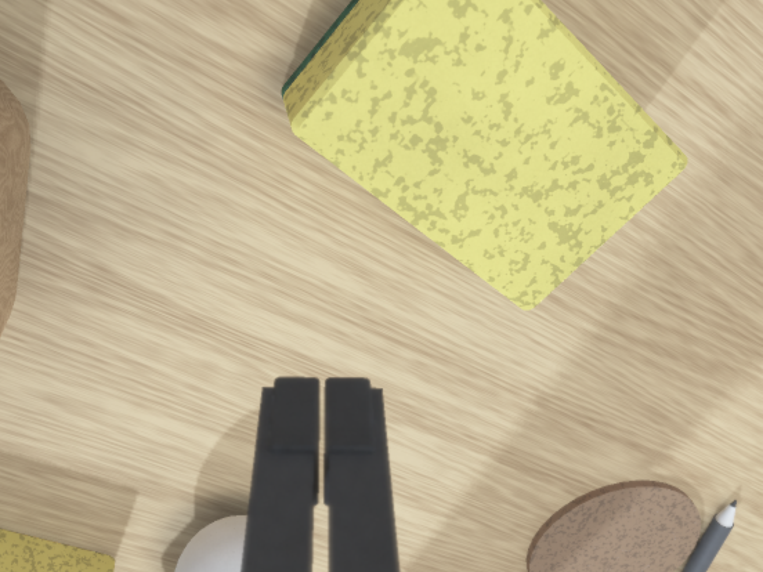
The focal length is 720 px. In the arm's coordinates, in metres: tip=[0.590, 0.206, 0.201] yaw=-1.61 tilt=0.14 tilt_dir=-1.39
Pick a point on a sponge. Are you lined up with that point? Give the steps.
Sponge: pixel (478, 119)
Going straight down, the gripper lands at: (272, 158)
Offset right in the image ≈ 0.054 m
Offset up in the image ≈ 0.023 m
Image right, in the arm's axes = (cos(yaw), sin(yaw)) = (cos(-1.61), sin(-1.61)) = (-0.039, -0.999)
Image up, in the arm's axes = (-sin(yaw), cos(yaw)) = (0.999, -0.039)
Move = offset right × image right + offset up × image up = 0.054 × (-0.039, -0.999) + 0.023 × (0.999, -0.039) = (0.021, -0.055) m
New position = tip + move = (0.590, 0.206) + (0.021, -0.055) = (0.611, 0.151) m
Length of the move = √(0.021² + (-0.055)²) = 0.059 m
Lined up (within 0.02 m)? 0.059 ≥ 0.02, so no
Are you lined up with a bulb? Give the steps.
Bulb: pixel (210, 568)
Going straight down, the gripper lands at: (272, 158)
Offset right in the image ≈ -0.031 m
Offset up in the image ≈ -0.149 m
Image right, in the arm's axes = (cos(yaw), sin(yaw)) = (cos(-1.61), sin(-1.61)) = (-0.039, -0.999)
Image up, in the arm's axes = (-sin(yaw), cos(yaw)) = (0.999, -0.039)
Move = offset right × image right + offset up × image up = -0.031 × (-0.039, -0.999) + (-0.149) × (0.999, -0.039) = (-0.148, 0.037) m
New position = tip + move = (0.590, 0.206) + (-0.148, 0.037) = (0.442, 0.243) m
Length of the move = √((-0.148)² + 0.037²) = 0.153 m
Lined up (within 0.02 m)? 0.153 ≥ 0.02, so no
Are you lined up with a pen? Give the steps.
Pen: pixel (701, 560)
Going straight down, the gripper lands at: (272, 158)
Offset right in the image ≈ 0.209 m
Offset up in the image ≈ -0.220 m
Image right, in the arm's axes = (cos(yaw), sin(yaw)) = (cos(-1.61), sin(-1.61)) = (-0.039, -0.999)
Image up, in the arm's axes = (-sin(yaw), cos(yaw)) = (0.999, -0.039)
Move = offset right × image right + offset up × image up = 0.209 × (-0.039, -0.999) + (-0.220) × (0.999, -0.039) = (-0.228, -0.200) m
New position = tip + move = (0.590, 0.206) + (-0.228, -0.200) = (0.362, 0.006) m
Length of the move = √((-0.228)² + (-0.200)²) = 0.303 m
Lined up (within 0.02 m)? 0.303 ≥ 0.02, so no
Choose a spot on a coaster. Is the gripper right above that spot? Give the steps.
Coaster: pixel (613, 543)
Going straight down, the gripper lands at: (272, 158)
Offset right in the image ≈ 0.159 m
Offset up in the image ≈ -0.205 m
Image right, in the arm's axes = (cos(yaw), sin(yaw)) = (cos(-1.61), sin(-1.61)) = (-0.039, -0.999)
Image up, in the arm's axes = (-sin(yaw), cos(yaw)) = (0.999, -0.039)
Move = offset right × image right + offset up × image up = 0.159 × (-0.039, -0.999) + (-0.205) × (0.999, -0.039) = (-0.211, -0.151) m
New position = tip + move = (0.590, 0.206) + (-0.211, -0.151) = (0.379, 0.055) m
Length of the move = √((-0.211)² + (-0.151)²) = 0.259 m
Lined up (within 0.02 m)? 0.259 ≥ 0.02, so no
